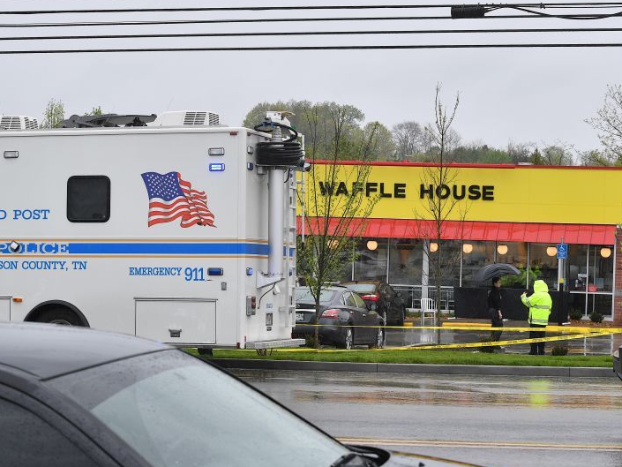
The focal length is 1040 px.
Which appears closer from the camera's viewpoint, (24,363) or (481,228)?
(24,363)

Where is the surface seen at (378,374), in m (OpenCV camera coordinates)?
(1.07, 2.26, 16.65)

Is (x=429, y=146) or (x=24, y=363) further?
(x=429, y=146)

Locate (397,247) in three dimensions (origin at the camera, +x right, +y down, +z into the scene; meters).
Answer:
(3.26, 0.53, 39.21)

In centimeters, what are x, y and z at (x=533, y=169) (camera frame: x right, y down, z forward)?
(808, -234, 3792)

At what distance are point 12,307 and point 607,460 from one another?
28.6ft

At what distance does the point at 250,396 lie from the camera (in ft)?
14.3

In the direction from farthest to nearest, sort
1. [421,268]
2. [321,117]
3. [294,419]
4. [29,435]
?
[421,268] > [321,117] > [294,419] > [29,435]

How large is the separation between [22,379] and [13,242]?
37.8 ft

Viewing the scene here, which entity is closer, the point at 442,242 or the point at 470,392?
the point at 470,392

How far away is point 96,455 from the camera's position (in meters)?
3.29

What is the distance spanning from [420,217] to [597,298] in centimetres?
702

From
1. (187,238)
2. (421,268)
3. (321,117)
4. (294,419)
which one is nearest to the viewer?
(294,419)

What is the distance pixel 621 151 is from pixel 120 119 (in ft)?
162

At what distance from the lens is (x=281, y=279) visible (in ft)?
48.7

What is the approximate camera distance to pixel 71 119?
1546 centimetres

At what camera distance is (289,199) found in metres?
15.1

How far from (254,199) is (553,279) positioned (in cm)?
2622

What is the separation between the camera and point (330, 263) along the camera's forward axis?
2193cm

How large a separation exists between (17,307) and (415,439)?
693 centimetres

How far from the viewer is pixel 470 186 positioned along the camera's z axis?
38109 millimetres

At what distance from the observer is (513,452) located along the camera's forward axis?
9240mm

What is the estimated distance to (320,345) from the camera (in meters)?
21.1
